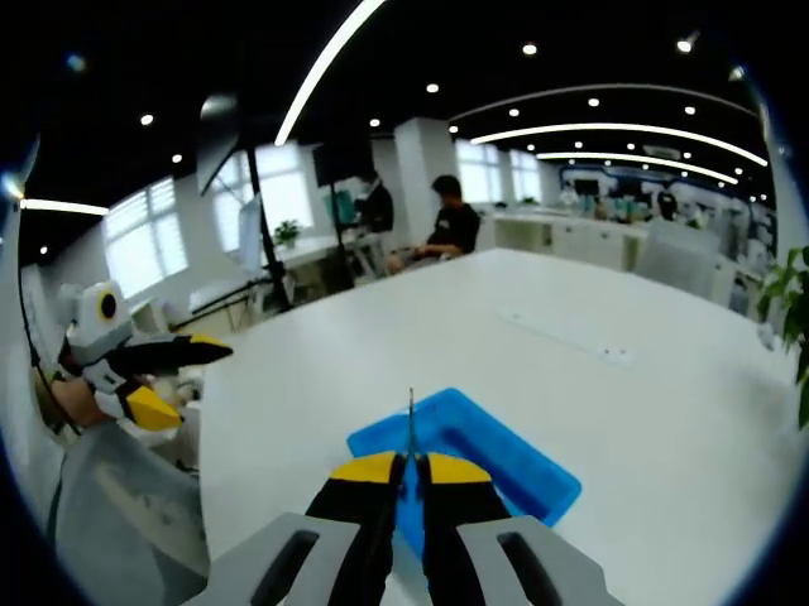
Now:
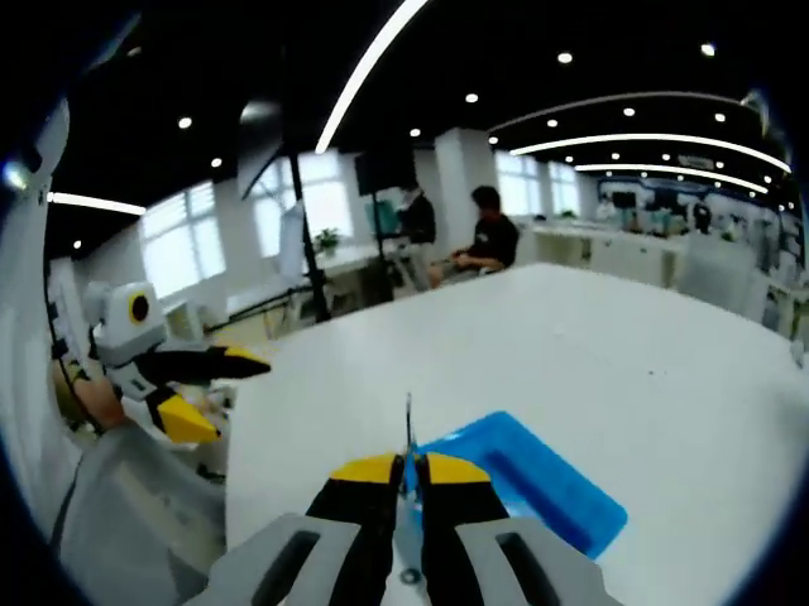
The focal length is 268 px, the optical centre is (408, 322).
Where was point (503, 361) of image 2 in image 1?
[457, 343]
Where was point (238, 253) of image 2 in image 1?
[199, 248]
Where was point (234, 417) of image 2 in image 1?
[203, 411]
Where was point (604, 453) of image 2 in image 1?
[559, 426]
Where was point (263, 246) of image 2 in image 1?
[223, 241]
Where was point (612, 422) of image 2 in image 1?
[566, 397]
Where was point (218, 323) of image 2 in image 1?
[182, 320]
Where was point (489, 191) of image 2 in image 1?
[451, 180]
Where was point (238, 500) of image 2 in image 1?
[212, 491]
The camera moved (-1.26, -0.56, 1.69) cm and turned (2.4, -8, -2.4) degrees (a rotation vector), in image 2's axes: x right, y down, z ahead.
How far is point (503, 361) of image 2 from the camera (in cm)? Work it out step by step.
Match in image 1: (457, 343)
Lens distortion: small
Corrected for the turn = (457, 343) rotated by (-2.4, 8, 2.4) degrees = (496, 358)
Shift in x = 496 − 503 = -7 px, too small to triangulate
Depth by eye ≈ 42.7 cm
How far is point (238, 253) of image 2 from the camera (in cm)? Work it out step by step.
Match in image 1: (199, 248)
Lens distortion: too large to triangulate
Depth by eye ≈ 327.7 cm
